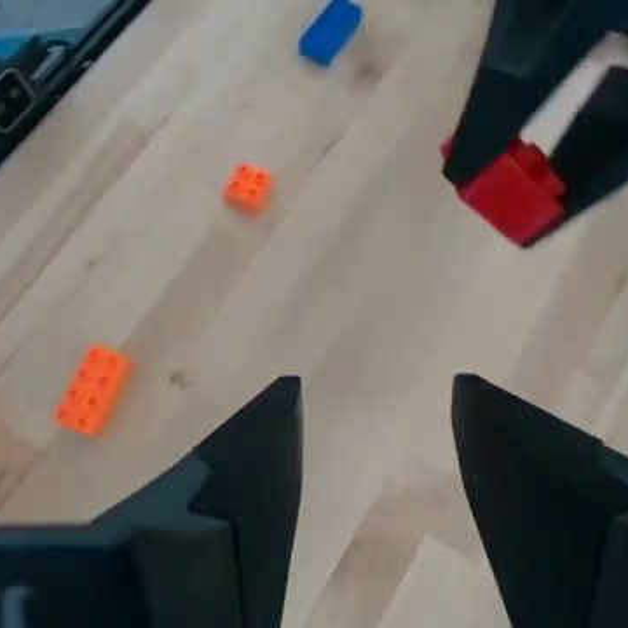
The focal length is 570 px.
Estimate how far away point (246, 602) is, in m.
0.064
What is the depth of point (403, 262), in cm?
49.7
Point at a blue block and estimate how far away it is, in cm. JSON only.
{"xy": [332, 28], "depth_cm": 53.7}
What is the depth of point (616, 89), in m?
0.197
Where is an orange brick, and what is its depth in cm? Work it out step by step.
Pixel: (95, 386)
Edge pixels: (75, 429), (114, 351)
Span in the image = √((114 − 75)² + (429 − 351)²) = 87 px
Actual span ≈ 6.4 cm
Distance = focal length × actual span / span in the image = 570 × 6.4 / 87 = 41.9 cm
